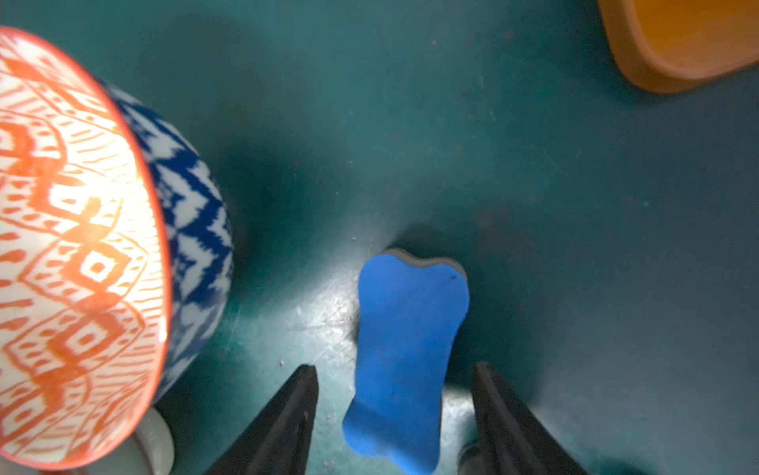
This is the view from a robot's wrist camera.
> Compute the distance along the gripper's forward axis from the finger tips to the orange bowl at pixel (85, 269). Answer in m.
Looks like 0.033 metres.
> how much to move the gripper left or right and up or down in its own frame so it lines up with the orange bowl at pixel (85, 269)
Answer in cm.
It's 13.5 centimetres to the left and 2.3 centimetres up.
